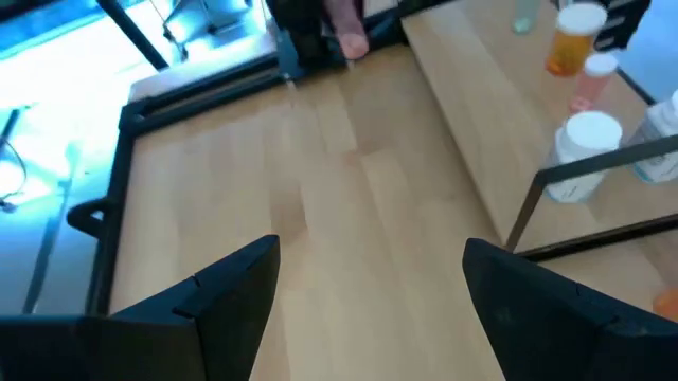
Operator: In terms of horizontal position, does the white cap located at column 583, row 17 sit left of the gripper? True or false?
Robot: False.
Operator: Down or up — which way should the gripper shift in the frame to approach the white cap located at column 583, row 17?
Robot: Up.
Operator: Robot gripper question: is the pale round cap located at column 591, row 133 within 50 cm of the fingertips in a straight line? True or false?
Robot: True.
